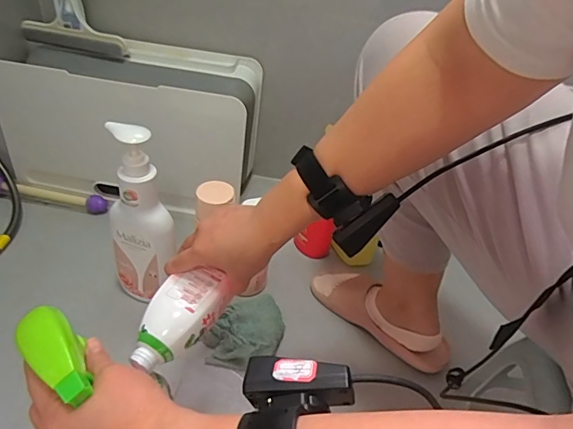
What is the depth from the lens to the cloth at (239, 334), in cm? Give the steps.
Edge pixels: (205, 361), (282, 315)
True size across the view: about 14.1 cm
Size in pixels = sqrt((282 - 205)^2 + (361 - 315)^2) = 90 px
Focal length: about 450 px
Depth = focal length * true size / size in pixels = 450 * 14.1 / 90 = 70.5 cm
